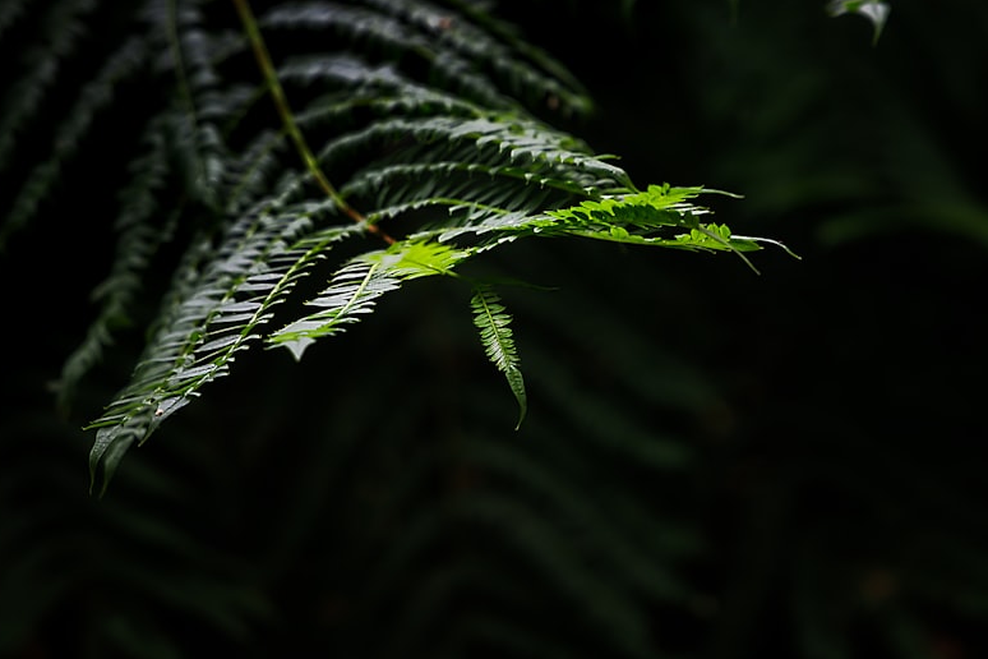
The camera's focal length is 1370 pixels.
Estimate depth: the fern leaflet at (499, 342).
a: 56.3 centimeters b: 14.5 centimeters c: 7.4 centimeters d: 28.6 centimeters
a
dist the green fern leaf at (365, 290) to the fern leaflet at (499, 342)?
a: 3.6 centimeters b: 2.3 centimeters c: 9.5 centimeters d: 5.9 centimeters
d
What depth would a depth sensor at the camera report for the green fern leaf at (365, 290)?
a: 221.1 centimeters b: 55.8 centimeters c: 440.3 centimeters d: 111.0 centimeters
b
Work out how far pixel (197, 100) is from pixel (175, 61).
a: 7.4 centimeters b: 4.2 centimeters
b
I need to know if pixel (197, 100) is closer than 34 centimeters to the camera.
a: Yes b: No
b
